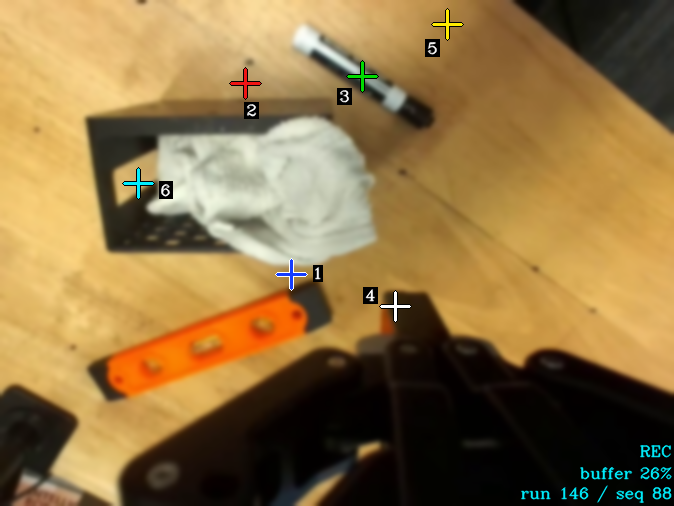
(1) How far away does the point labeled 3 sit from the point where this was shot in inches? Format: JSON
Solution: {"answer_in": 15}
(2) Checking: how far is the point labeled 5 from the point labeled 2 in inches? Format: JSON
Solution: {"answer_in": 6}
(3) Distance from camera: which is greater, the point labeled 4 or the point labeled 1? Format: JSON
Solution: {"answer": "point labeled 1"}
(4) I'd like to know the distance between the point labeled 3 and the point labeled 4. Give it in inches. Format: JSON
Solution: {"answer_in": 10}
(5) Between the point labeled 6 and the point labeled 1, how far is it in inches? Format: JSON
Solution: {"answer_in": 6}
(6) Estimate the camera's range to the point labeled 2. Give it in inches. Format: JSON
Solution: {"answer_in": 16}
